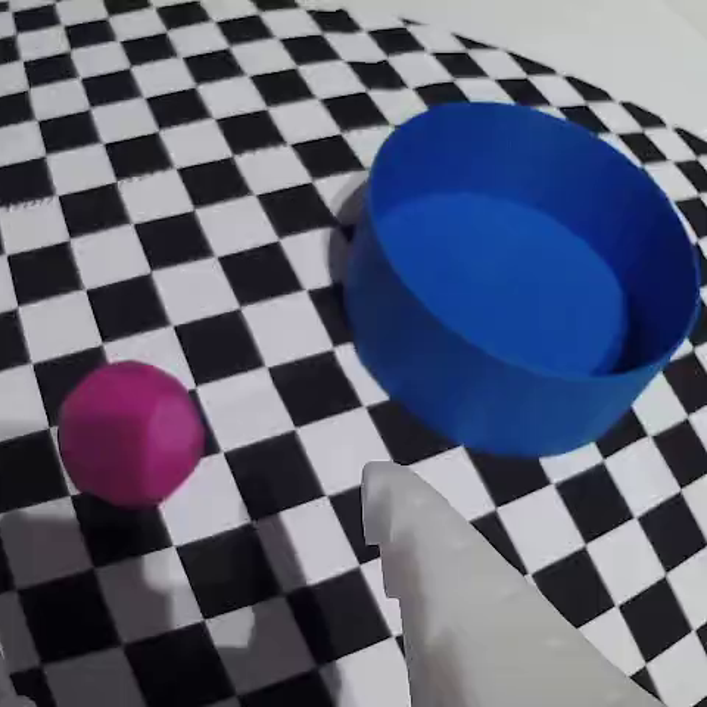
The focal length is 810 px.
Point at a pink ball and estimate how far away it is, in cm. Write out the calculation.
Location: (128, 420)
Edge pixels: (59, 434), (203, 434)
Apparent size = 203 - 59 = 144 px
True size ≈ 3.3 cm
Distance = focal length * true size / apparent size = 810 * 3.3 / 144 = 18.6 cm
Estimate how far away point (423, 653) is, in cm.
8.2
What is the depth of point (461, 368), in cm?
19.0
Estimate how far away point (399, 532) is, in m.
0.100
